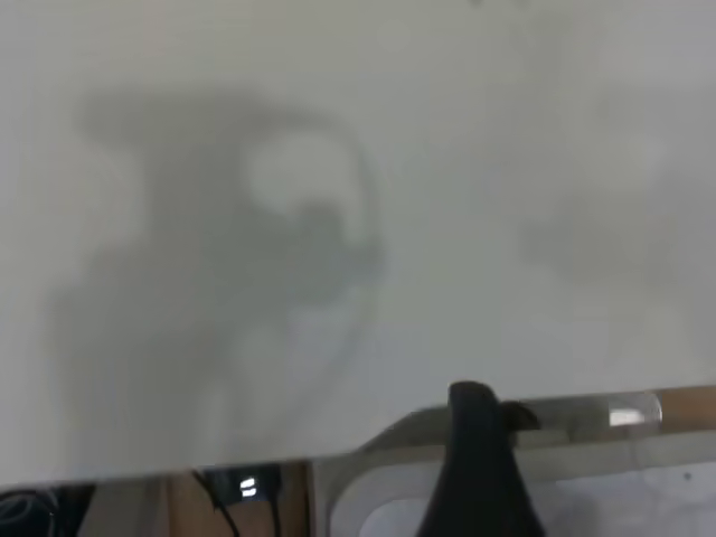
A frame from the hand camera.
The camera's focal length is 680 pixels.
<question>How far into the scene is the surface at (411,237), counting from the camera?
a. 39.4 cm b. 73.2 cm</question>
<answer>a. 39.4 cm</answer>
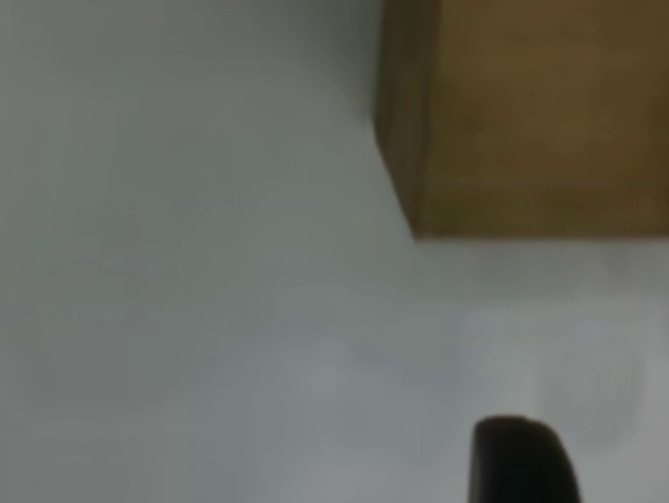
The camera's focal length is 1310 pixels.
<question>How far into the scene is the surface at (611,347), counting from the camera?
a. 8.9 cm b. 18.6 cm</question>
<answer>b. 18.6 cm</answer>
